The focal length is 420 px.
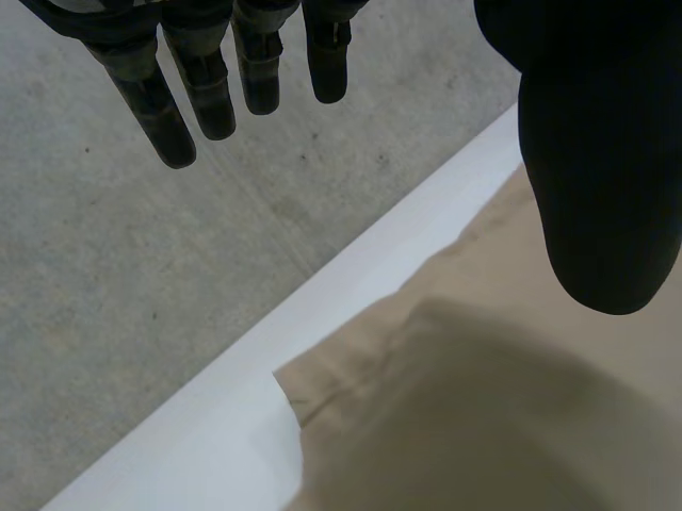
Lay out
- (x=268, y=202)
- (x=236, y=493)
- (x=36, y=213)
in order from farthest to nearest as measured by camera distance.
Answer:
(x=268, y=202), (x=36, y=213), (x=236, y=493)

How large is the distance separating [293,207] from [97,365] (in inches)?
13.38

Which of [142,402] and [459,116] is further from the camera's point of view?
[459,116]

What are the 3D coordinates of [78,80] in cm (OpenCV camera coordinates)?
(-33.2, -22.5, 52.1)

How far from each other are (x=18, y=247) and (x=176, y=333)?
213mm

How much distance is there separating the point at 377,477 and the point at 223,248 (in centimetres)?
44.0

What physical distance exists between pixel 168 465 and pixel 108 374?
21.2cm

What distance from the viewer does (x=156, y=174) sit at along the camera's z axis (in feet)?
1.835

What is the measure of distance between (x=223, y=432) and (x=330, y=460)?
0.527 feet

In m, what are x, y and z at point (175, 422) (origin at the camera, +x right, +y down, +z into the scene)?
(-0.191, 0.188, 0.477)

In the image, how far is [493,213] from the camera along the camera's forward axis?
0.399 metres

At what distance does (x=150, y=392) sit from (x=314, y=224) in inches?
13.02

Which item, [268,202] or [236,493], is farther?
[268,202]

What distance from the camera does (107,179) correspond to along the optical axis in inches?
21.09

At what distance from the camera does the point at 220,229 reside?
593 millimetres

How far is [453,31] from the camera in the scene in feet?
2.454

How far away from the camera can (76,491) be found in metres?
0.488

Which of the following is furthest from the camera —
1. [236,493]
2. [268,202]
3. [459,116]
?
[459,116]

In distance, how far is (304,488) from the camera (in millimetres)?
245

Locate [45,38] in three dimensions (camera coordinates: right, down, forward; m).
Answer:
(-0.363, -0.270, 0.508)

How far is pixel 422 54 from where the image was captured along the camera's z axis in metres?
0.722

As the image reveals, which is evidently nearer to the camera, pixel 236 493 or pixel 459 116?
pixel 236 493

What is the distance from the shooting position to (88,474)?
51.2cm
